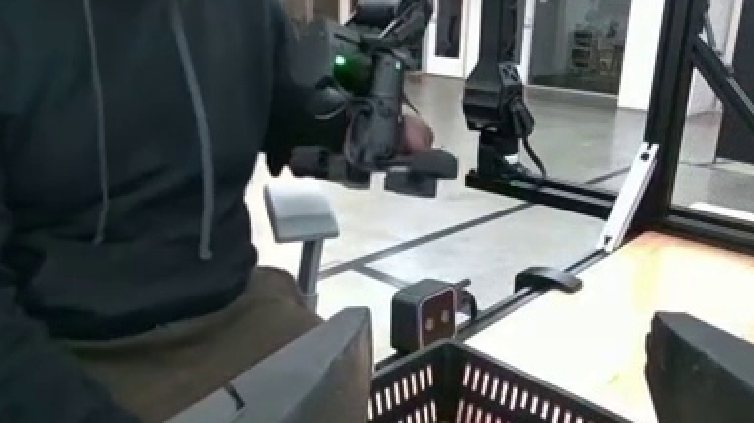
Query: Tell the distance of the fingers tips to the tray at column 444, row 394.
A) 29.1 centimetres
B) 14.5 centimetres
C) 20.5 centimetres
D) 41.3 centimetres
Result: A
Query: How far is it, along the gripper's heading, from the fingertips to the dark hoodie at column 74, row 97?
A) 33.8 centimetres
B) 52.2 centimetres
C) 80.7 centimetres
Result: A
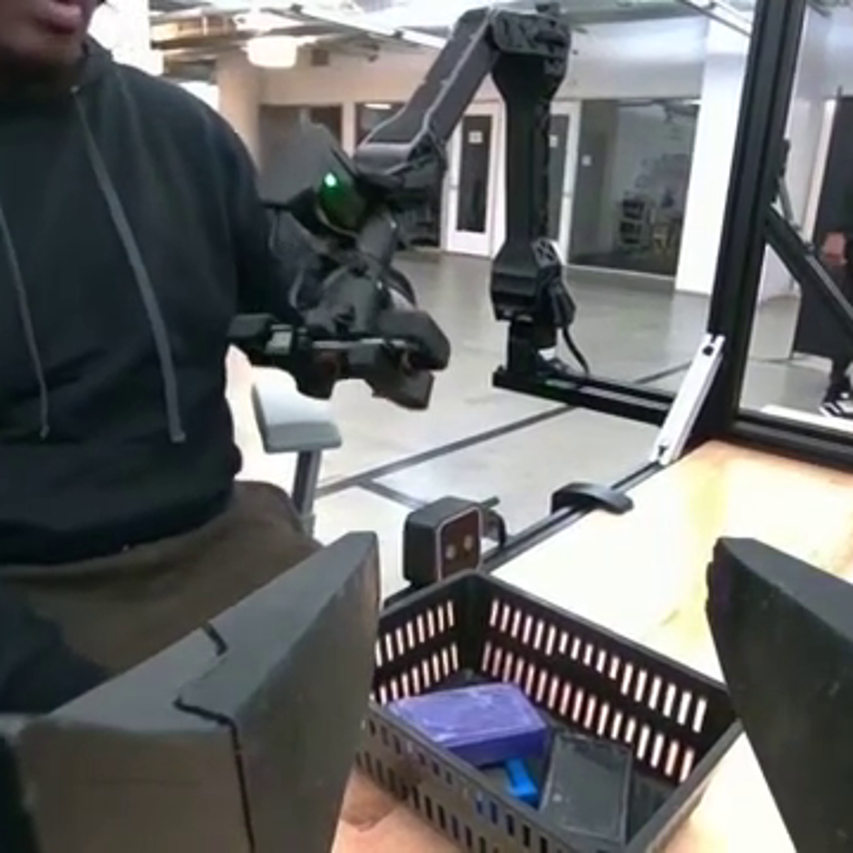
Query: Tell the distance of the fingers tips to the dark hoodie at column 1, row 252.
A) 25.0 centimetres
B) 44.5 centimetres
C) 14.1 centimetres
D) 79.0 centimetres
Result: B
Query: How far is it, along the gripper's heading, from the fingertips to the tray at column 470, row 631?
A) 87.2 centimetres
B) 44.9 centimetres
C) 23.2 centimetres
D) 169.2 centimetres
Result: C
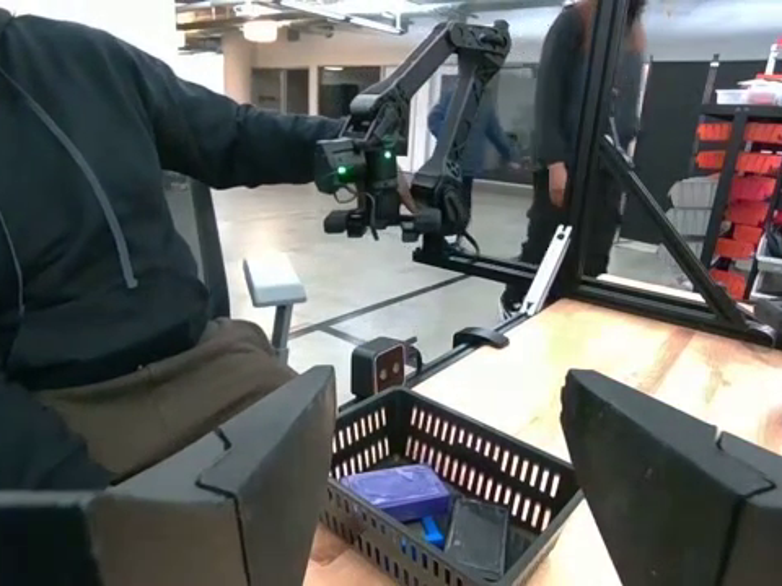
Query: Tell the distance of the fingers tips to the tray at column 398, row 430.
A) 29.0 centimetres
B) 8.6 centimetres
C) 15.8 centimetres
D) 4.7 centimetres
Result: A
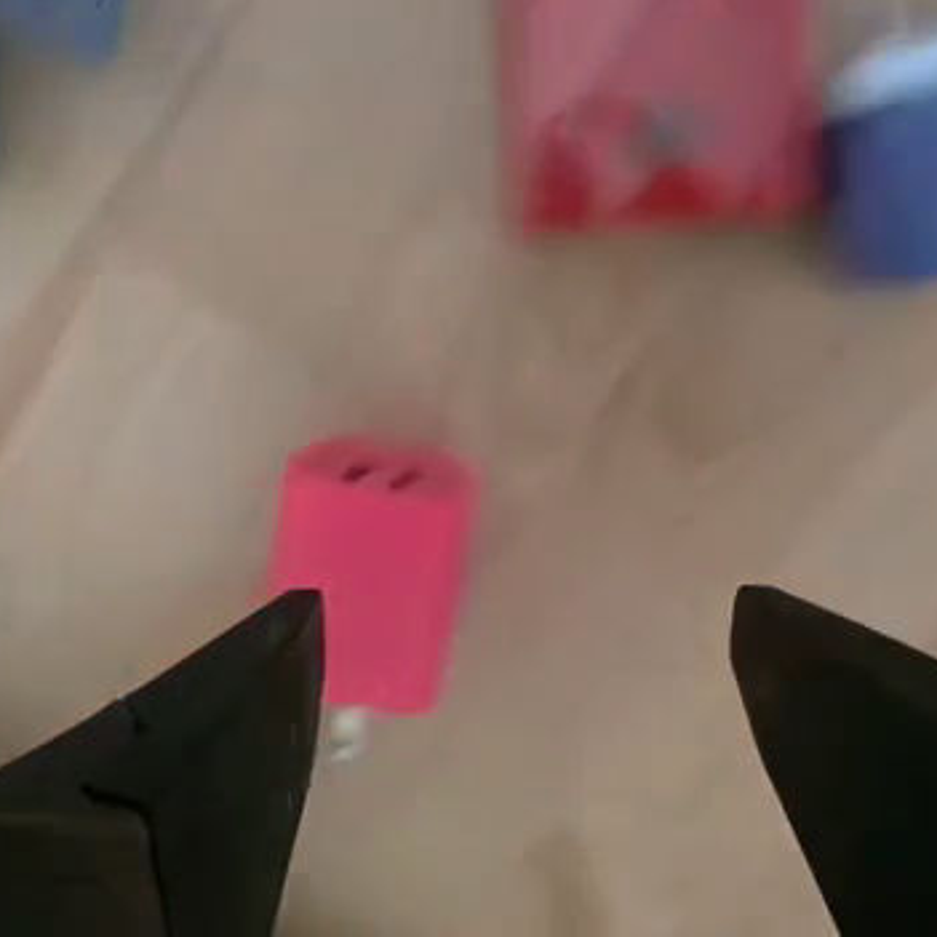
Query: Tell the distance of the fingers tips to the red block at column 660, row 81.
A) 8.5 centimetres
B) 5.0 centimetres
C) 2.9 centimetres
Result: A
